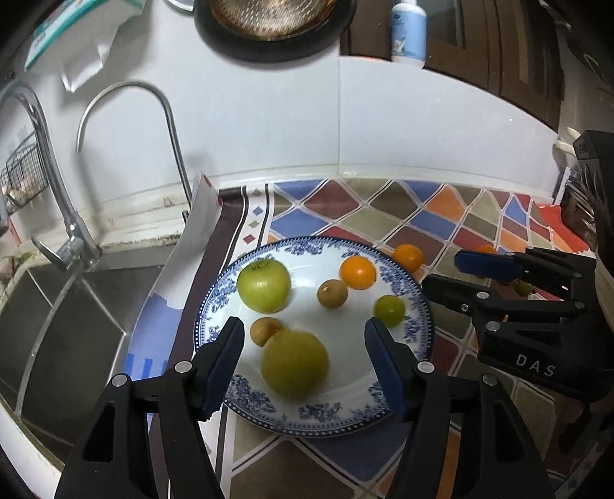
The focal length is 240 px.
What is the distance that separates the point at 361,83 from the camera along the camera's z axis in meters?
0.279

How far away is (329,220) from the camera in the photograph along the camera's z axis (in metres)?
0.348

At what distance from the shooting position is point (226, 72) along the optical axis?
25.2 centimetres

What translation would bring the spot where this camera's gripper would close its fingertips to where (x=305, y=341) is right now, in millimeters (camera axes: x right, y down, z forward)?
(1, 18, 19)

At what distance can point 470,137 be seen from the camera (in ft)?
1.081

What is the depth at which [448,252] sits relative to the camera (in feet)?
0.930

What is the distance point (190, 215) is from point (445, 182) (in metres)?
0.433

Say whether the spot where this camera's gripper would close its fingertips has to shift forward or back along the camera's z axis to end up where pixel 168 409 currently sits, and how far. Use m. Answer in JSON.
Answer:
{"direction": "back", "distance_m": 0.079}

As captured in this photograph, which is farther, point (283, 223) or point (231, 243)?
point (283, 223)

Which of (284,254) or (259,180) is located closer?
(284,254)

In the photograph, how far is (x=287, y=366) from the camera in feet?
0.456

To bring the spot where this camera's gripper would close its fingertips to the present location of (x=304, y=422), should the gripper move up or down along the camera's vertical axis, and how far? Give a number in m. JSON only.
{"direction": "down", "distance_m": 0.076}

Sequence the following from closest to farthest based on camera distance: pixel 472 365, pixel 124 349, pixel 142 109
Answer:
1. pixel 472 365
2. pixel 124 349
3. pixel 142 109

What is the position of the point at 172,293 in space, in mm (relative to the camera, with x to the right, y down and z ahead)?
(-156, 38, 247)

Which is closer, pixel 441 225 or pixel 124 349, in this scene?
pixel 124 349

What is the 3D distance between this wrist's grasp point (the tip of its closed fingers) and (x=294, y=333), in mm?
28

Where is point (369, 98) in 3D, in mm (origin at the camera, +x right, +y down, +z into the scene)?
(102, -254, 295)

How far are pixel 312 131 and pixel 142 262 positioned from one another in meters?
0.346

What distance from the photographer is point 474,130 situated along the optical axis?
318 millimetres

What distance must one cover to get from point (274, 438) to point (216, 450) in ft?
0.151

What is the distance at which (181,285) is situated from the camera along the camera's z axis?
0.842ft

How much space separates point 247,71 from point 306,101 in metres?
0.103

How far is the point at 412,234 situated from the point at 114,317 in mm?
444

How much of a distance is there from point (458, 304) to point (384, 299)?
3.51 inches

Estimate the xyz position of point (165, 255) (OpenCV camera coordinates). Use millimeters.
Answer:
(-223, -8, 332)

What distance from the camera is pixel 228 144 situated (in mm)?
333

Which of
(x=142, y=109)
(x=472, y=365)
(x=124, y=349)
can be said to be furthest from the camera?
(x=142, y=109)
